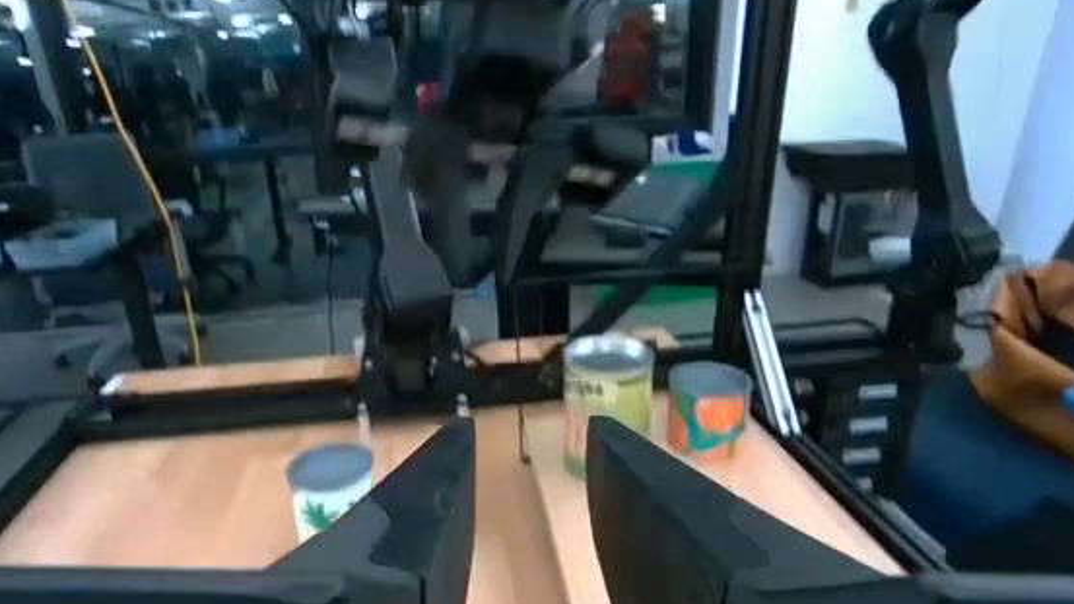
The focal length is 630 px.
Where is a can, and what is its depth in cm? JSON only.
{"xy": [608, 360], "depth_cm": 47.3}
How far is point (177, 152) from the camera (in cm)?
316.1
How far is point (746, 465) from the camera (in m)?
0.50
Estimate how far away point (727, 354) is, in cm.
71.2
